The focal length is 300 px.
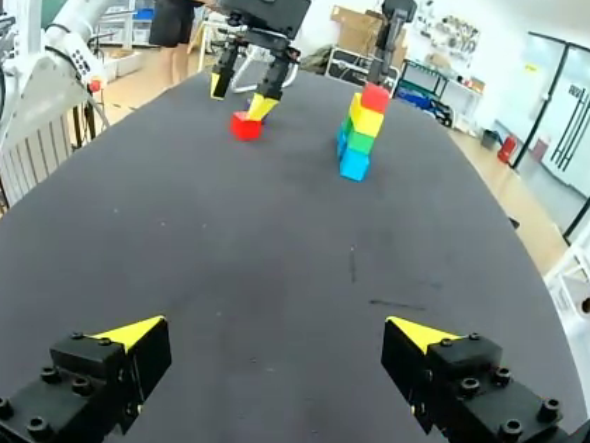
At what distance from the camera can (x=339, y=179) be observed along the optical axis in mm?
375

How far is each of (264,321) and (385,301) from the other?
0.349ft

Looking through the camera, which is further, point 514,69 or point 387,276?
point 514,69

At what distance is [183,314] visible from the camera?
189 mm

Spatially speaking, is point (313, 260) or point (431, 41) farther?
point (431, 41)

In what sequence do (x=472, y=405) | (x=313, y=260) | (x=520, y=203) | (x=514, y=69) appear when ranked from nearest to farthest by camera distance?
(x=472, y=405) < (x=313, y=260) < (x=520, y=203) < (x=514, y=69)

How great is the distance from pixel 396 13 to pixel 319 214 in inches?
108.05

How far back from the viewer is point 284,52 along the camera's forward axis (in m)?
0.315

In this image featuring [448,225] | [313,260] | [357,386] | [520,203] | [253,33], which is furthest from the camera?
[520,203]

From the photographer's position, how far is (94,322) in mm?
161

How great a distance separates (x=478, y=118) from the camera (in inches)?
153.50

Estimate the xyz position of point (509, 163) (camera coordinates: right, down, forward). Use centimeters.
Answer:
(323.1, -85.5, 356.8)

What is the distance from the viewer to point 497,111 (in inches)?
147.86

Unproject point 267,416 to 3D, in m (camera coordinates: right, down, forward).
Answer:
(-0.016, 0.118, 0.150)

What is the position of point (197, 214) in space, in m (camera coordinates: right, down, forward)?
(-0.091, -0.006, 0.267)

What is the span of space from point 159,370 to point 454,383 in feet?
0.305

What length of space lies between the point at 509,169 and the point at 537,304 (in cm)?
420.0

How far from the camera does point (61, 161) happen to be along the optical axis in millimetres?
537

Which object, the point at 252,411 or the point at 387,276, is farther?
the point at 387,276

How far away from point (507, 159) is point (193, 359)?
187.48 inches

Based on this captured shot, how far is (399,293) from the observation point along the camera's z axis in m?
0.252

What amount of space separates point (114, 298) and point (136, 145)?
0.737 ft

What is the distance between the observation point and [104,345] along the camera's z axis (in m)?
0.066
